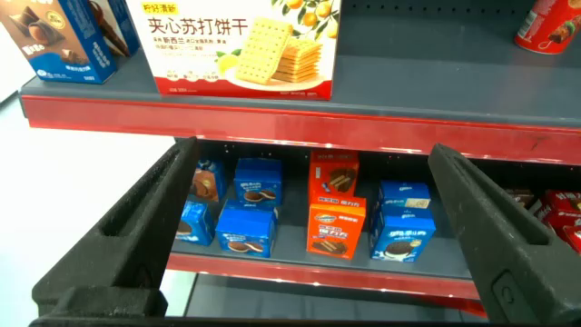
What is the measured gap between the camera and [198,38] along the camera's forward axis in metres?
0.29

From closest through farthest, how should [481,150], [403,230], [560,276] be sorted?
[560,276], [481,150], [403,230]

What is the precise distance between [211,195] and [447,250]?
553 mm

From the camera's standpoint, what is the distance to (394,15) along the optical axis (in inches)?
20.04

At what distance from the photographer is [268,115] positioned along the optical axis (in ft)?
1.08

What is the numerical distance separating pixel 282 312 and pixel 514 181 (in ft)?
2.37

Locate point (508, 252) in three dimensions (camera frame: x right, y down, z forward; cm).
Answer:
(6.2, 2.4, 8.2)

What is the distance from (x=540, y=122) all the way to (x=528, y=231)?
31.4 cm

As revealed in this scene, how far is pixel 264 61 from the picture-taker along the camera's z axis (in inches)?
11.84

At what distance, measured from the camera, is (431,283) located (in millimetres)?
628

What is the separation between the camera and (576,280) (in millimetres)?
72

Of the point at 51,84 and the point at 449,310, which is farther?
the point at 449,310

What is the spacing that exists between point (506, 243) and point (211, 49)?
0.29 m

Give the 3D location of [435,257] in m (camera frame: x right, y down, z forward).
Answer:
(0.323, 0.198, 0.644)

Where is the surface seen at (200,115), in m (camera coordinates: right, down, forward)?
(-0.097, -0.057, 0.341)

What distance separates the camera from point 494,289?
88 millimetres

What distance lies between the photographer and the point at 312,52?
0.29 metres

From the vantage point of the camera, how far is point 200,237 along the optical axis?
663mm

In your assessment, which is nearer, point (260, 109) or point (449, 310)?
point (260, 109)

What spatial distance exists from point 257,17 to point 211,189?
511mm

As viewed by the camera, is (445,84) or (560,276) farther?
(445,84)

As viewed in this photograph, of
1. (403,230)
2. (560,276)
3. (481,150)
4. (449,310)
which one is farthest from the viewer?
(449,310)

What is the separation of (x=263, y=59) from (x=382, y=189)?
40.4 centimetres
